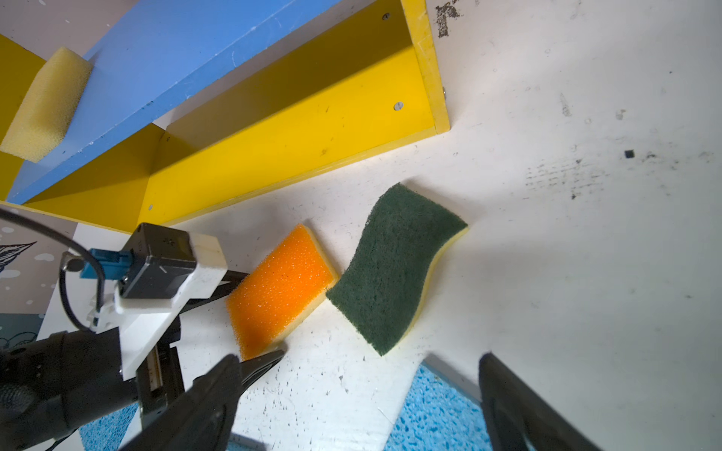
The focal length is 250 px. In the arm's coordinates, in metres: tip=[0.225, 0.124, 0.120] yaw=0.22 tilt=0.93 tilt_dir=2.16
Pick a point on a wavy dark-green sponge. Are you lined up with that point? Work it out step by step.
Wavy dark-green sponge: pixel (394, 265)
Spot straight below the gripper: (426, 351)
Gap right in the image ~ -0.014 m
Gap up in the image ~ 0.056 m
Image right, in the arm's axes = (cos(yaw), sin(yaw)) = (cos(0.22), sin(0.22)) = (0.976, 0.218)
Image up, in the arm's axes = (-sin(yaw), cos(yaw)) = (-0.218, 0.976)
Move = gap right * image right + gap up * image up = -0.014 * (0.976, 0.218) + 0.056 * (-0.218, 0.976) = (-0.026, 0.052) m
Goal = tip + move = (0.225, 0.124) + (-0.026, 0.052) = (0.199, 0.176) m
Length of the move = sqrt((-0.026)**2 + 0.052**2) = 0.058 m
Lined up (within 0.02 m)? 0.058 >= 0.02, so no
